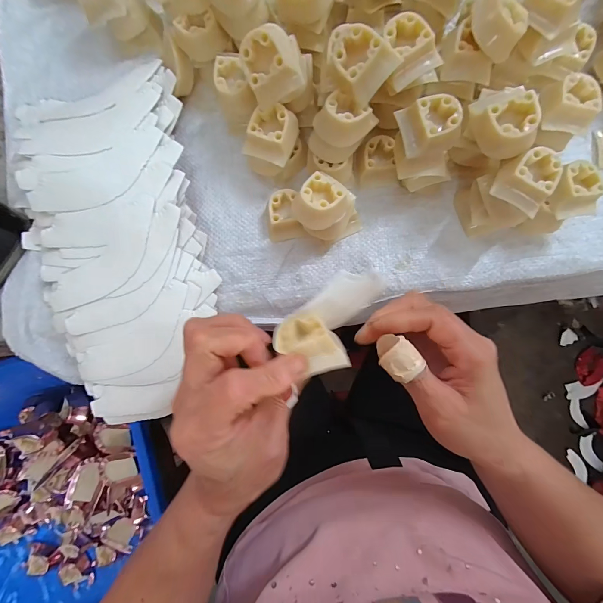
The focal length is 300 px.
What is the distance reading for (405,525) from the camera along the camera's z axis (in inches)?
8.89

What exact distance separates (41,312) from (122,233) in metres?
0.102

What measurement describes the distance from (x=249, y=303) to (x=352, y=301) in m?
0.110

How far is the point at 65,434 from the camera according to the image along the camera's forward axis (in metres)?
0.410

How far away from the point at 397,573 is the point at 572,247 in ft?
0.973

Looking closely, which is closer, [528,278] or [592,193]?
[592,193]

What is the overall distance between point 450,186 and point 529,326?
35.99 inches

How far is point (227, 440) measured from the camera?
6.16 inches

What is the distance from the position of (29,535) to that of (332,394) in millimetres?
524

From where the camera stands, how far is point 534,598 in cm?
18.0

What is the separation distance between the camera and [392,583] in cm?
20.1

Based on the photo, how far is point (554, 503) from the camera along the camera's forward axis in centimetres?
19.7

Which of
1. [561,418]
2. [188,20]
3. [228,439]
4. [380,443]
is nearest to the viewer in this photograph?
[228,439]

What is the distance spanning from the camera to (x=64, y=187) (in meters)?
0.247

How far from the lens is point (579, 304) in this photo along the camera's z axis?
94.9cm

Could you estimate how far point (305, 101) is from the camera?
0.257 meters

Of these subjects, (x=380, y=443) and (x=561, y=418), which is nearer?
(x=380, y=443)

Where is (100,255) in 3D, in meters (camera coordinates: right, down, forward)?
(-0.166, -0.038, 0.250)

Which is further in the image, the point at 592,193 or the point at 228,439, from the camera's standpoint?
the point at 592,193

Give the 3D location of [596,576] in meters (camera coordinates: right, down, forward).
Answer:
(0.195, 0.182, 0.201)

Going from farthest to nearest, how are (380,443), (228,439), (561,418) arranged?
(561,418)
(380,443)
(228,439)

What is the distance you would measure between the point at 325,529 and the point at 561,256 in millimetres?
302

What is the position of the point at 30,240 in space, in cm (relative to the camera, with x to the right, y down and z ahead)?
(-23.4, -5.3, 26.3)
